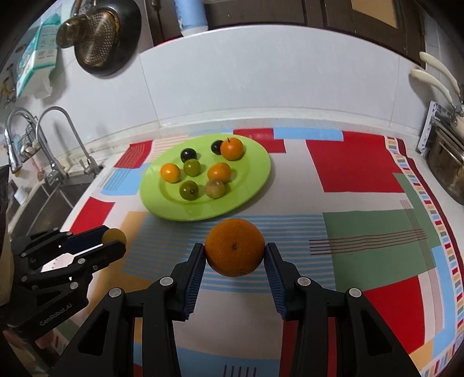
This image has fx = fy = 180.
Question: Let's figure out how wide the orange @ [234, 245] is.
Answer: 3.8 centimetres

Question: how far between the plate @ [161, 198] and the faucet @ [92, 168]
Answer: 33.5 centimetres

Question: What distance separates the orange @ [234, 245] from the camera?
Answer: 10.3 centimetres

Question: Please report the distance between the lens and the faucet @ [92, 168].
Answer: 38.5 centimetres

